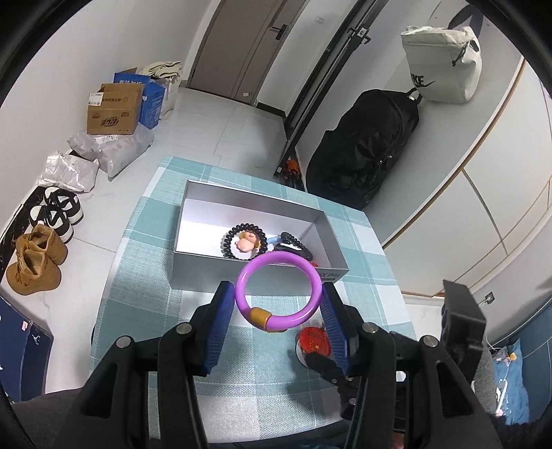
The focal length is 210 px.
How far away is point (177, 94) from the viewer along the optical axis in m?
1.63

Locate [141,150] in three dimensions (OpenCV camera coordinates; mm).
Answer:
(-683, -433, 869)

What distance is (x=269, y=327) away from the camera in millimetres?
101

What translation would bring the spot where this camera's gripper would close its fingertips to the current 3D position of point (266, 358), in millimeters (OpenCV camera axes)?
(-9, 86, 53)

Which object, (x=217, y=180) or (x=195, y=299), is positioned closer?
(x=195, y=299)

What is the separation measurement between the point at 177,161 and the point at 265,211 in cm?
18.7

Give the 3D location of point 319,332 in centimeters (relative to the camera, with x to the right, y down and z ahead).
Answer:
(4.9, 10.7, 21.4)

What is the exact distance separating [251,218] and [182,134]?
124.2 cm

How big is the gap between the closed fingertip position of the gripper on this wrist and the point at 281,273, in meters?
0.07

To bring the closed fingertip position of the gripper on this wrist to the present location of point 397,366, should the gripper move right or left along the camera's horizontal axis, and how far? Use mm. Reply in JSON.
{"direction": "right", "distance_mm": 49}

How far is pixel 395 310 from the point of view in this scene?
0.997 feet

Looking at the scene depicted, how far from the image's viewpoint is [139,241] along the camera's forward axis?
0.20m

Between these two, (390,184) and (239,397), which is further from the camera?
(390,184)

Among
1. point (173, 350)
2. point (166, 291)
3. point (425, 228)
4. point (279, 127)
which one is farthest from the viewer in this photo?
point (279, 127)

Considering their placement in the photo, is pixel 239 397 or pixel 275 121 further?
pixel 275 121

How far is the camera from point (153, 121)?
1025mm

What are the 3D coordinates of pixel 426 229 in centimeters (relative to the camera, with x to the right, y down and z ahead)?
(45.4, -1.9, 52.3)

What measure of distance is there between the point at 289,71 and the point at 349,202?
2.11 m

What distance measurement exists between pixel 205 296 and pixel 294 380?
0.12 meters

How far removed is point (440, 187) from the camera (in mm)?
408

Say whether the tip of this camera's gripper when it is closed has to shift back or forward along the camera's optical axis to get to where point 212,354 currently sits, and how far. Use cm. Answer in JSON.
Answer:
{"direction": "back", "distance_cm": 5.9}

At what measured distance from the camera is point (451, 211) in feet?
1.53

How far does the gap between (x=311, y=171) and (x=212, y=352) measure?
71.9cm

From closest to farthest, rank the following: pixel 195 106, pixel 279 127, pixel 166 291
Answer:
pixel 166 291
pixel 195 106
pixel 279 127

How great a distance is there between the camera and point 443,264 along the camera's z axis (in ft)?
2.30

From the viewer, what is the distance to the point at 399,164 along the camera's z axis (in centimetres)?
53.9

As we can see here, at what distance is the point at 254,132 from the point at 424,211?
1.50 m
